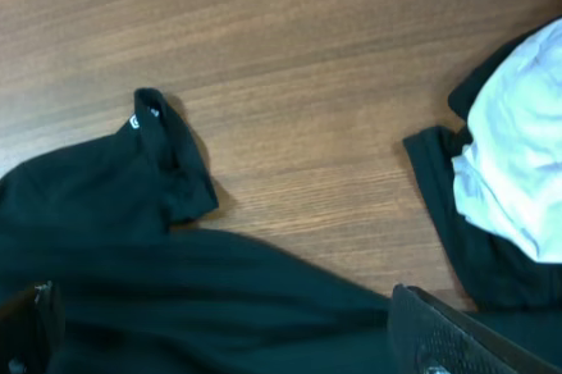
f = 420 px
For alignment with the white cloth at 545,179, would you move the gripper left or right? Tell me briefly. Right, as far as I can tell.
What's the lateral misalignment of the black garment at 508,282 relative to the jaws? Tell me briefly. Something like 19.9 centimetres to the right.
How far in the gripper's pointing direction does the black garment at 508,282 lie beyond the fingertips? Tell me briefly. 15.6 centimetres from the fingertips.
How far must you still advance to be level with the white cloth at 545,179? Tell me briefly. Looks like 18.0 centimetres.
